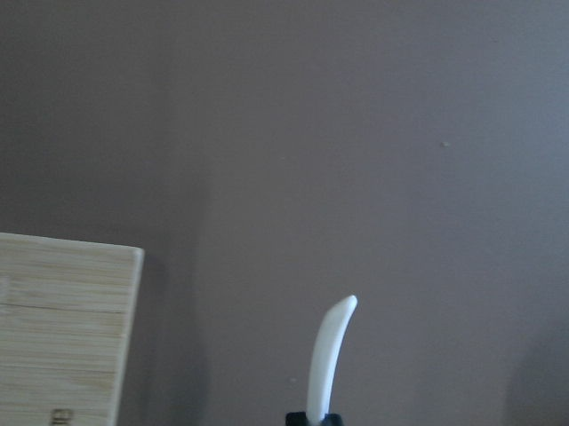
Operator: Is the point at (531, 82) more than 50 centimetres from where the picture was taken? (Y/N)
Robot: N
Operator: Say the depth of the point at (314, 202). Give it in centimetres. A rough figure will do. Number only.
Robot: 26
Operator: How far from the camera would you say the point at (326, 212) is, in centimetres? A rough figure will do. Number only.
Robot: 27
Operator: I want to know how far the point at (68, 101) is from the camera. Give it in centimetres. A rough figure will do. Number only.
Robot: 23
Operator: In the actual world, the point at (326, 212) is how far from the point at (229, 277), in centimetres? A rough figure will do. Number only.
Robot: 7
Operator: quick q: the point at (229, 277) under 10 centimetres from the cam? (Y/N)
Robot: N
